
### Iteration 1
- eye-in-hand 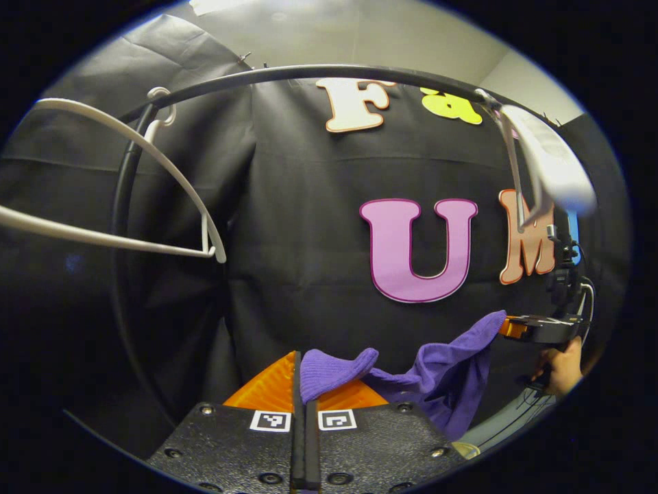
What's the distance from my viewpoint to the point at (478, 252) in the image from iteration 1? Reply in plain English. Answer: Its depth is about 465 millimeters.
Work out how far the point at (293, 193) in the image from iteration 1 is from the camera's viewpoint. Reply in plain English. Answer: Approximately 511 millimeters.

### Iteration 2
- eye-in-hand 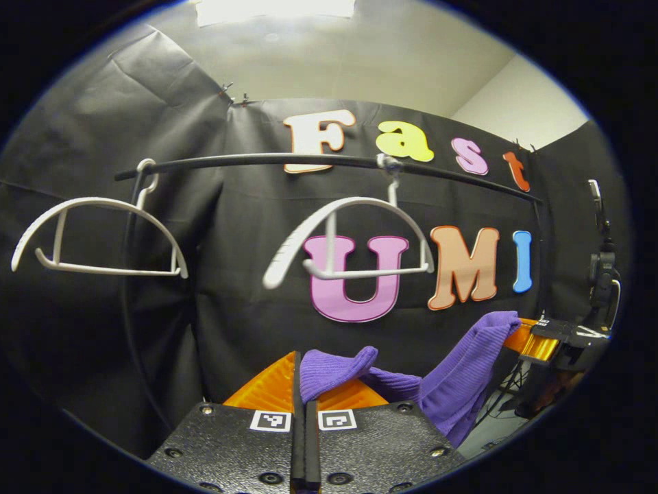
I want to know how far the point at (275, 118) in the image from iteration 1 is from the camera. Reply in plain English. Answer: Close to 548 millimeters.
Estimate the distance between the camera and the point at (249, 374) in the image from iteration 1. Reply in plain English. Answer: About 492 millimeters from the camera.

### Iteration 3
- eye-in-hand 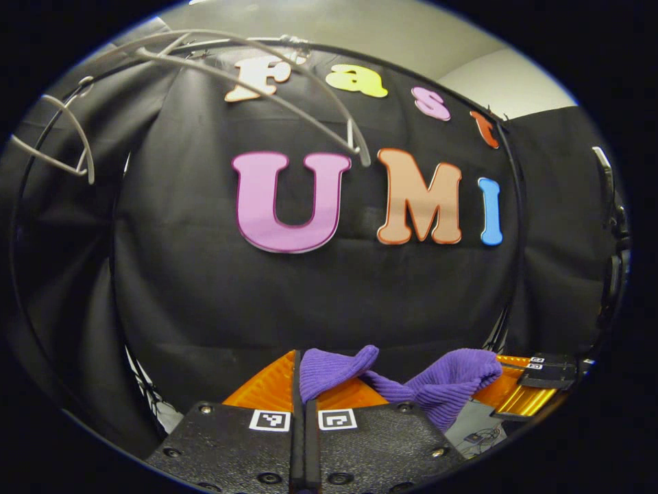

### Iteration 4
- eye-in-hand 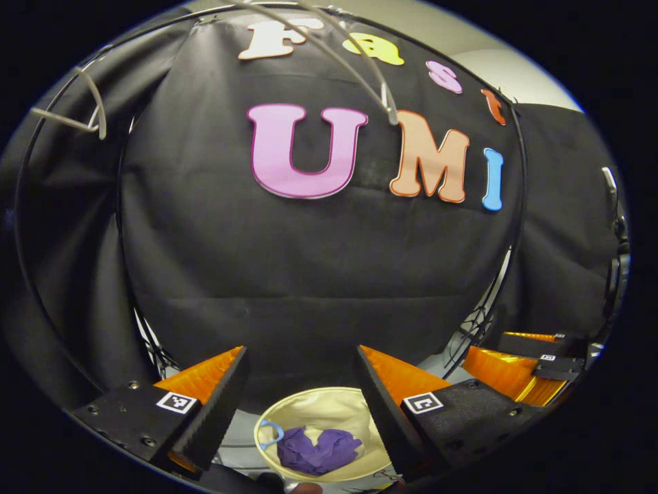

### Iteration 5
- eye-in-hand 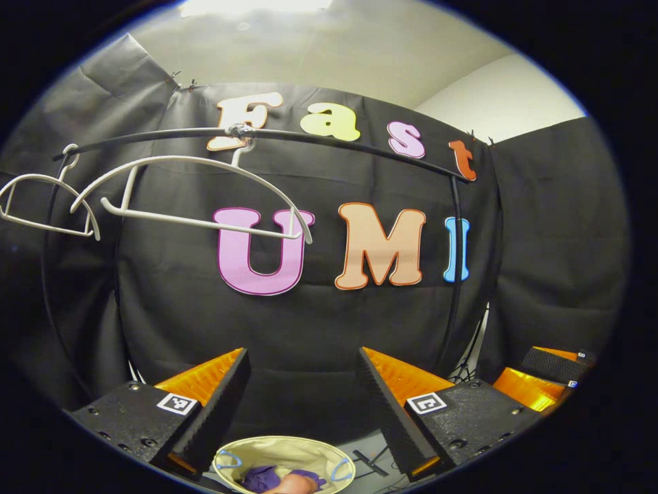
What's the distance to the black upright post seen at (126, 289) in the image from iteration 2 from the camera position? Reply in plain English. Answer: Roughly 212 millimeters.
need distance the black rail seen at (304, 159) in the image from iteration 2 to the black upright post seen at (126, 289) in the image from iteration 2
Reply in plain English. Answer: I get 335 millimeters.
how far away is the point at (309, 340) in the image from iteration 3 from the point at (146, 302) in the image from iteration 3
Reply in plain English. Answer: My estimate is 461 millimeters.
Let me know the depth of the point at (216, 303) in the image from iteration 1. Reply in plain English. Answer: I'd estimate 443 millimeters.
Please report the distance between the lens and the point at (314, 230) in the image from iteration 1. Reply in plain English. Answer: The depth is 507 millimeters.
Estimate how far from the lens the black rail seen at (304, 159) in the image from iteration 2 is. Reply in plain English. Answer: Looks like 261 millimeters.
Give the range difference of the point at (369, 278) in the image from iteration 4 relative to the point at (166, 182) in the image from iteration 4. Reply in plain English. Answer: Looks like 223 millimeters.
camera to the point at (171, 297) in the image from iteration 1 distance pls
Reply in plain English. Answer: I'd say 306 millimeters.
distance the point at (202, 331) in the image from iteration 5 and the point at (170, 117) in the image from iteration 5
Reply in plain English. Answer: approx 926 millimeters
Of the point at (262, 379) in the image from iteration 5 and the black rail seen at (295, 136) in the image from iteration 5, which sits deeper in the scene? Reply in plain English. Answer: I think the point at (262, 379) in the image from iteration 5.
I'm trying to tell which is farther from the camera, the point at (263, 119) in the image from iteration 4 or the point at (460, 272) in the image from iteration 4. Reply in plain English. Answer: My answer is the point at (460, 272) in the image from iteration 4.
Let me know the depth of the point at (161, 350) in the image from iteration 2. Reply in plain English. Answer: It's 378 millimeters away.
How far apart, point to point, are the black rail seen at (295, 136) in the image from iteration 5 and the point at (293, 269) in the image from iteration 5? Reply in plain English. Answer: 411 millimeters
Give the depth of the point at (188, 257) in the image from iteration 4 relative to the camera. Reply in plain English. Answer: Somewhere near 485 millimeters.
